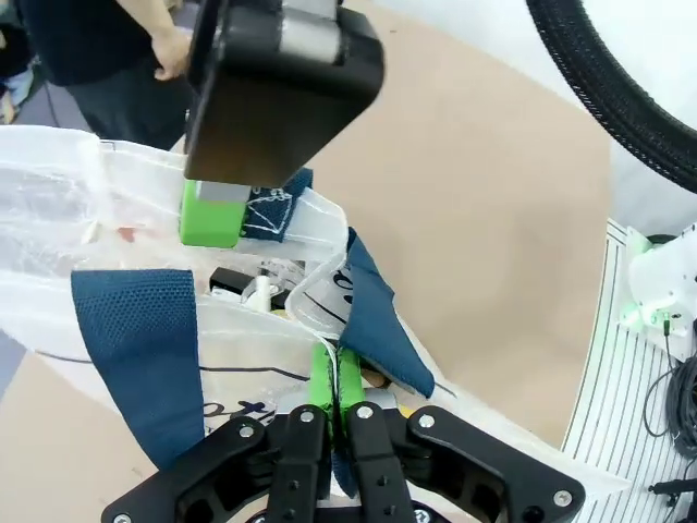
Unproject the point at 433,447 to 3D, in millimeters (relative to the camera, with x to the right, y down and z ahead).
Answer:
(22, 46, 91)

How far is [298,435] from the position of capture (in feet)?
0.310

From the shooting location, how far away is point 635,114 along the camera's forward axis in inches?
3.55

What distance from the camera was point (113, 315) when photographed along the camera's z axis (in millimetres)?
95

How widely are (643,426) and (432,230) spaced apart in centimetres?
55.5

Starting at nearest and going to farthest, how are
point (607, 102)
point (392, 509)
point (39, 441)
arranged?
1. point (392, 509)
2. point (607, 102)
3. point (39, 441)

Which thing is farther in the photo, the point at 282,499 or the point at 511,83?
the point at 511,83

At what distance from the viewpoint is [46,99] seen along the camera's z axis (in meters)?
1.574

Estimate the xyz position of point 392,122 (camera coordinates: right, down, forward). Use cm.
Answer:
(6.2, -20.1, 52.4)

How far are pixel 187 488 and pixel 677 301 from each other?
79.9 centimetres

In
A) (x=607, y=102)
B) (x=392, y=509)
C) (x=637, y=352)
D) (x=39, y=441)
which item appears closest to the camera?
(x=392, y=509)

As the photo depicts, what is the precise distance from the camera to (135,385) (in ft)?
0.339

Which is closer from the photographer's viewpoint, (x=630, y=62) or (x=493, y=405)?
(x=493, y=405)

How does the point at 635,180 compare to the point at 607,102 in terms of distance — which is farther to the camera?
the point at 635,180

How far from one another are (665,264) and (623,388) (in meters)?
0.236

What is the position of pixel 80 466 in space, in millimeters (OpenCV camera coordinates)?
(-278, 207, 303)

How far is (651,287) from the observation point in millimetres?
585

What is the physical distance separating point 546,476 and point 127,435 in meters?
0.387

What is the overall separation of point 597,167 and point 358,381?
0.637m

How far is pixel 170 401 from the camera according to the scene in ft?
0.362

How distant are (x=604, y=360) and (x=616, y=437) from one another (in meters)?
0.142

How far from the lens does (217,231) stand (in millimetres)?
127

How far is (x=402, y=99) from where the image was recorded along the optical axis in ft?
1.788
